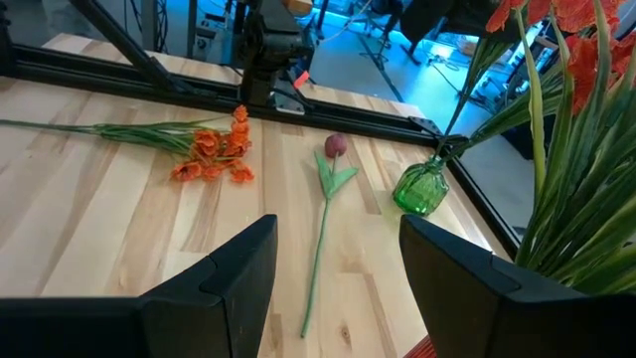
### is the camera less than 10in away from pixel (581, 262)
yes

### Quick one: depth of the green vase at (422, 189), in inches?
17.9in

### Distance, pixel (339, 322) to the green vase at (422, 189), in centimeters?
22.8cm

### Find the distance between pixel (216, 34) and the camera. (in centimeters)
275.3cm

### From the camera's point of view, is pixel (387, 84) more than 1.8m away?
yes

